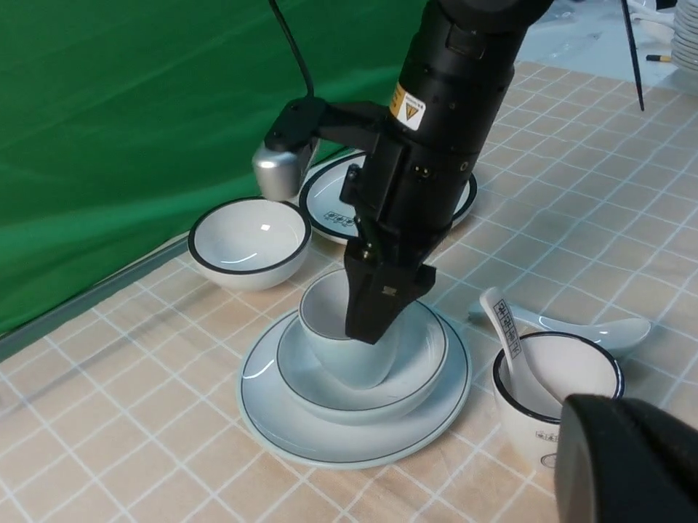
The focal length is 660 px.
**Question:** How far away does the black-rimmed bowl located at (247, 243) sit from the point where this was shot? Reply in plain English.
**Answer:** From where the picture was taken, the black-rimmed bowl located at (247, 243) is about 64.3 cm away.

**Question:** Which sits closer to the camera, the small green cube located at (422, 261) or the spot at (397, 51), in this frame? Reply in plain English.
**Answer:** The camera can't see the small green cube from here.

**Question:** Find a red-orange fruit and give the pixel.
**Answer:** The camera can't see the red-orange fruit from here.

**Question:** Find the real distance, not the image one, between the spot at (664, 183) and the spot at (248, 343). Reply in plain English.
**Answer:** Going straight from the spot at (664, 183) to the spot at (248, 343) covers 46.7 cm.

